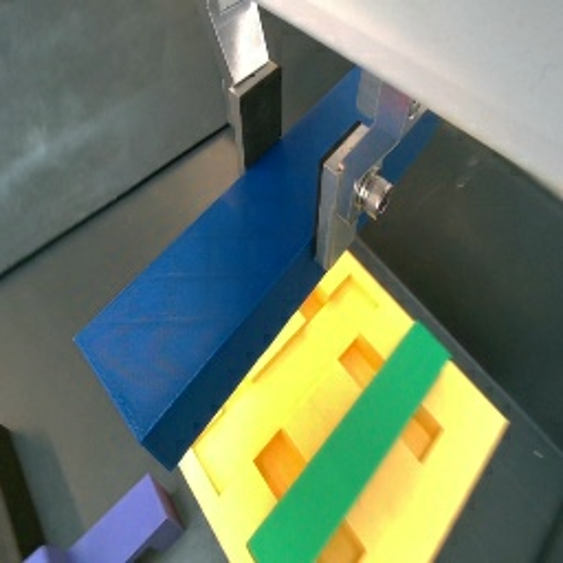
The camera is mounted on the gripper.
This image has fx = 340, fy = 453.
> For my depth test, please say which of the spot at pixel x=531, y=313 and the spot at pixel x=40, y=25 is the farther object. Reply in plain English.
The spot at pixel x=40, y=25 is further.
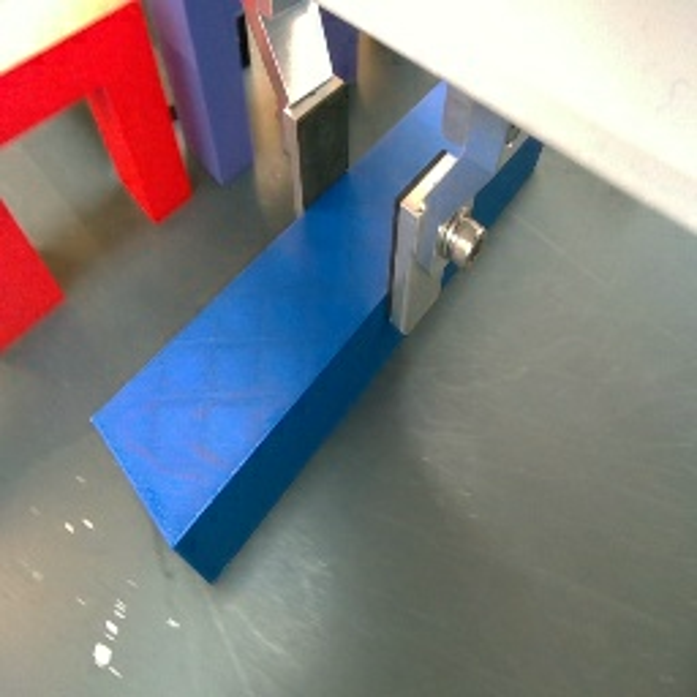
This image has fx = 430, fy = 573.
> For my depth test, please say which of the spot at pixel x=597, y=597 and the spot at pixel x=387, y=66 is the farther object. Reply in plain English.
The spot at pixel x=387, y=66 is further.
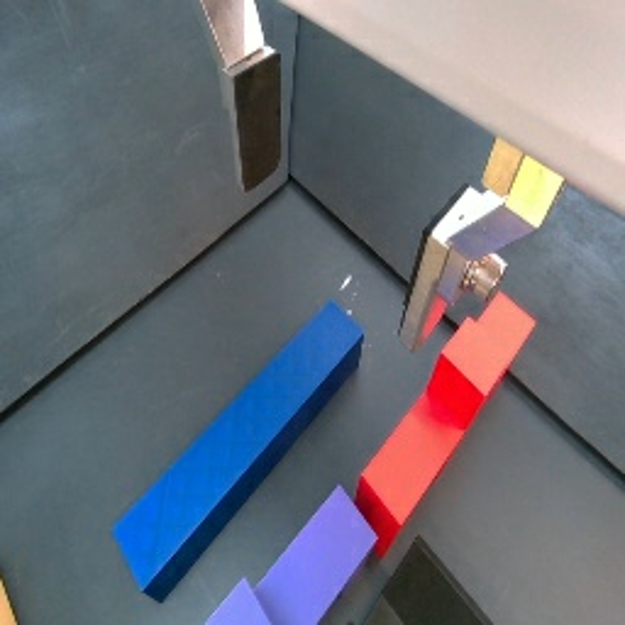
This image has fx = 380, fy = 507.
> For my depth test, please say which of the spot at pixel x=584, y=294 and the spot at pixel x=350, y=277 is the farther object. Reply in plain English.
The spot at pixel x=350, y=277 is further.
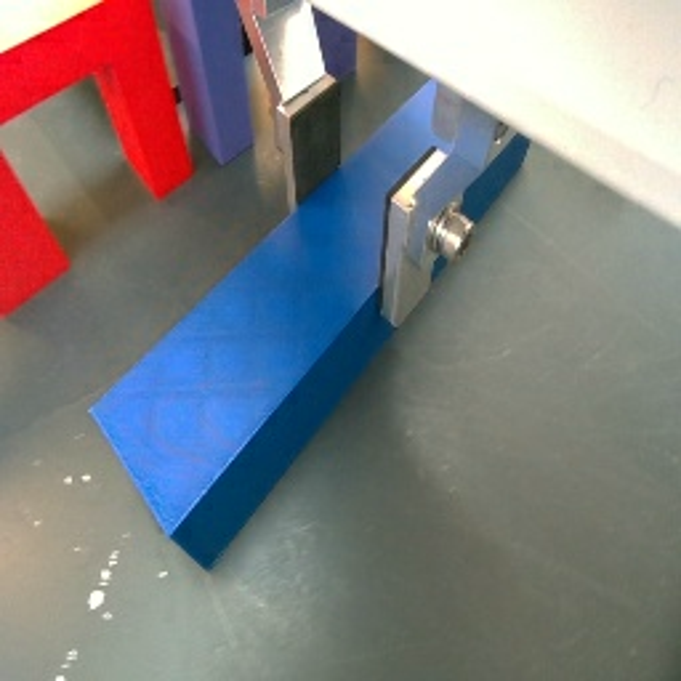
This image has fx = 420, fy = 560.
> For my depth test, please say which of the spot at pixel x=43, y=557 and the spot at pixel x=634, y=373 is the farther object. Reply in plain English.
The spot at pixel x=634, y=373 is further.
